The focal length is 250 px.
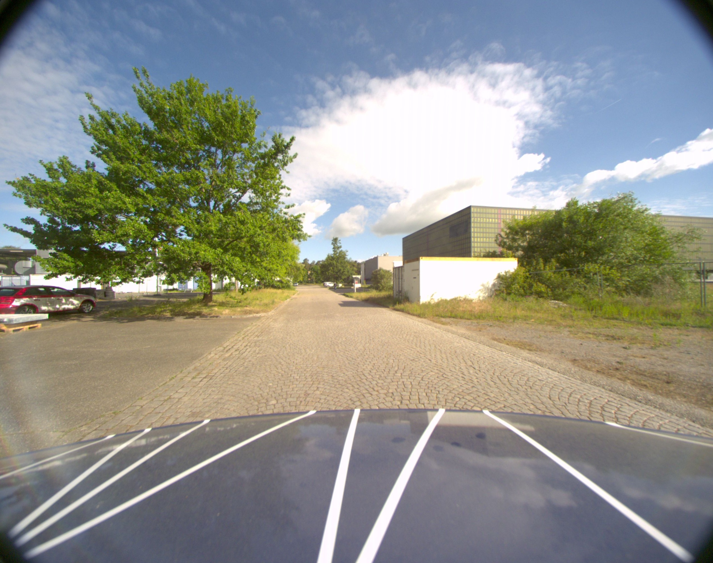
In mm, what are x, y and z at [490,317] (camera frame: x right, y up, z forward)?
(5289, -1299, 9955)

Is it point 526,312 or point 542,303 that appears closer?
point 526,312

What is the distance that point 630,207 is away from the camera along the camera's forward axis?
13.9m

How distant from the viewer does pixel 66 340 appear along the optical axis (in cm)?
736

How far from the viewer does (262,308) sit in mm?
13935

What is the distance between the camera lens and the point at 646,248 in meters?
14.9

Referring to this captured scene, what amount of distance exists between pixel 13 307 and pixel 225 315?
7.65 meters

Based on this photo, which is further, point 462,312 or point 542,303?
point 542,303

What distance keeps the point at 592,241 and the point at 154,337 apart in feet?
72.6

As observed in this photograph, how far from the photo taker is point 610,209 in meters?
15.0

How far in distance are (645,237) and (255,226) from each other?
2017 cm

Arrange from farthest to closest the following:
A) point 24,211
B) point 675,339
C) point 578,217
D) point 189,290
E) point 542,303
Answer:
point 189,290
point 578,217
point 542,303
point 24,211
point 675,339

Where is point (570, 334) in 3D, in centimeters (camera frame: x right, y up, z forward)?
(611, -143, 719)

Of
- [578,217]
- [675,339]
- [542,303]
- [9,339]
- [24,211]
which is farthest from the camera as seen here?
[578,217]

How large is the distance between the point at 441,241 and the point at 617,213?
2271cm

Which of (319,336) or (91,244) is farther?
(91,244)

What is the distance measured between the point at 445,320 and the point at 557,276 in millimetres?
8831

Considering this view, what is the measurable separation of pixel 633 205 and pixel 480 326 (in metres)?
17.8

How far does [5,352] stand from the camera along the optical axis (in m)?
6.18

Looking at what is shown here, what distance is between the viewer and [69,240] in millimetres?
9545

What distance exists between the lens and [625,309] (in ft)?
33.7

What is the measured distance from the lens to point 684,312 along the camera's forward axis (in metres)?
9.10

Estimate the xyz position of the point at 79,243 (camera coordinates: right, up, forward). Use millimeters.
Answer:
(-10338, 1524, 9279)
